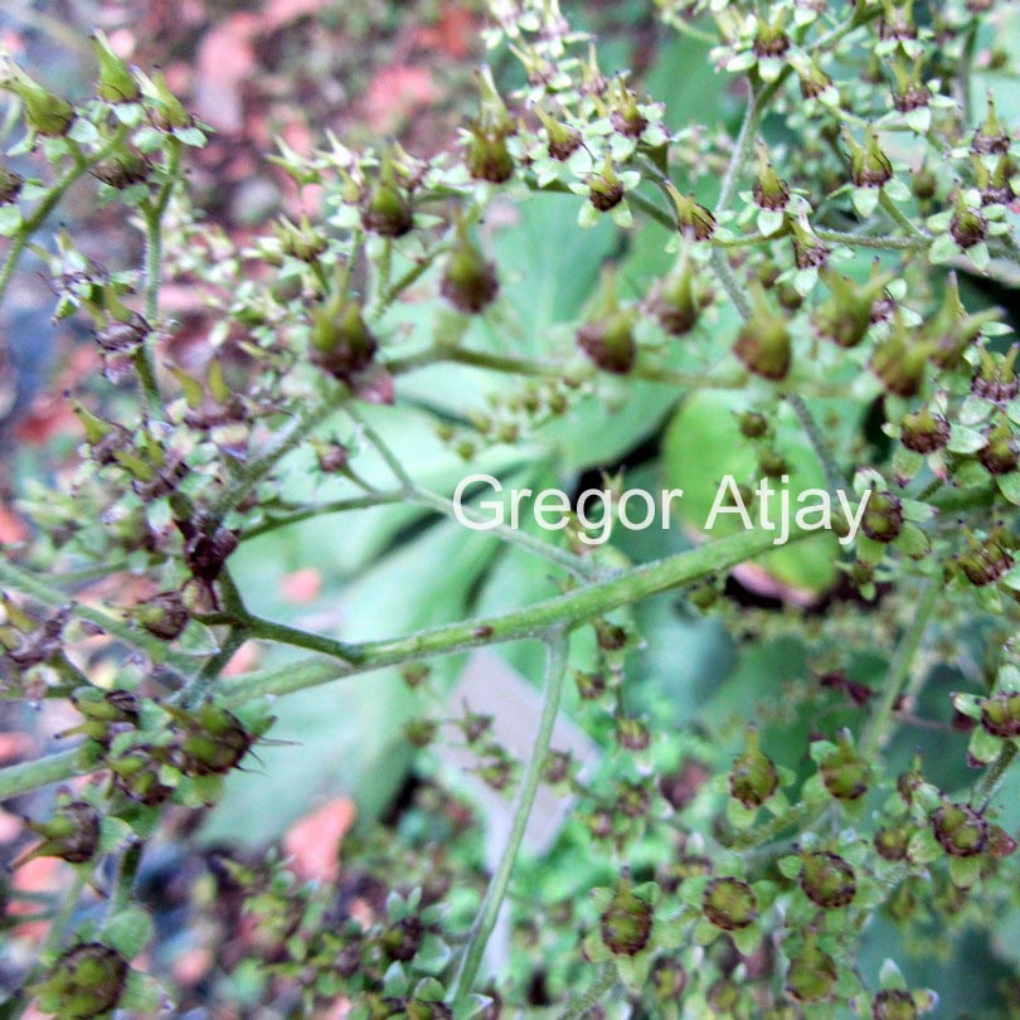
> What is the longest dimension of the thin branch seen at column 520, row 814 in centimetres? A rough figure will do. Don't use digits.
Four centimetres.
> checking depth order, the thin branch seen at column 520, row 814 or the green flower bud seen at column 608, row 330 nearer the camera?
The green flower bud.
> So how far away from us is the maroon seed pod seen at column 752, row 775 in this picture in centimetres? A rough figure will do. Don't use digits.
Fourteen centimetres.
